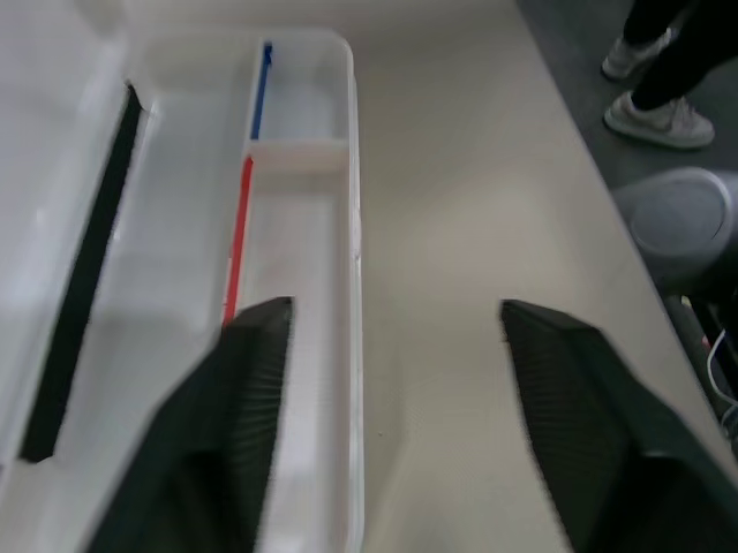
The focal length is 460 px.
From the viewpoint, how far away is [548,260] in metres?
0.162

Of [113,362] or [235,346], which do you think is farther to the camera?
[113,362]

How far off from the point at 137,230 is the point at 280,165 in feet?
0.186

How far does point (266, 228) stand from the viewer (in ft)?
0.535

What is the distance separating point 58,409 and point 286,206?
0.097 m

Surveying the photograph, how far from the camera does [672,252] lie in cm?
32.2

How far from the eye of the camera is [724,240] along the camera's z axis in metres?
0.311

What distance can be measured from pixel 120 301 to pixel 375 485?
10.1cm

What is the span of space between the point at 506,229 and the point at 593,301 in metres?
0.039

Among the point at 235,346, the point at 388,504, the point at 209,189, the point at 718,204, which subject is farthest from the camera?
the point at 718,204

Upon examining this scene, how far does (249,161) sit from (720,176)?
342 mm

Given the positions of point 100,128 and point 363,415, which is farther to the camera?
point 100,128

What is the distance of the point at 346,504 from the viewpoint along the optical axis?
0.126 m

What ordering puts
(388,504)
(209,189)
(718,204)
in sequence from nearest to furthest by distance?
(388,504) < (209,189) < (718,204)

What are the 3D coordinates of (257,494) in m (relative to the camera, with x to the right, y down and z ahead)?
(-0.018, 0.035, 0.072)

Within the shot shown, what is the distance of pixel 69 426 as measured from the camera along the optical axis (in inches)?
5.22

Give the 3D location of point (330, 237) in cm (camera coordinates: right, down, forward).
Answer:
(-1.3, -1.4, 16.1)

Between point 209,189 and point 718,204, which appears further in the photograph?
point 718,204

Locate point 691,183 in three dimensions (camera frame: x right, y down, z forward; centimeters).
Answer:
(23.8, -7.0, 33.1)

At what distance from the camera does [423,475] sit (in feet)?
0.424

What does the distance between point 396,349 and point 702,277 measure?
11.52 inches

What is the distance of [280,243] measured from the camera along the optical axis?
16.1cm

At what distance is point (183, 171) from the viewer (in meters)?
0.174
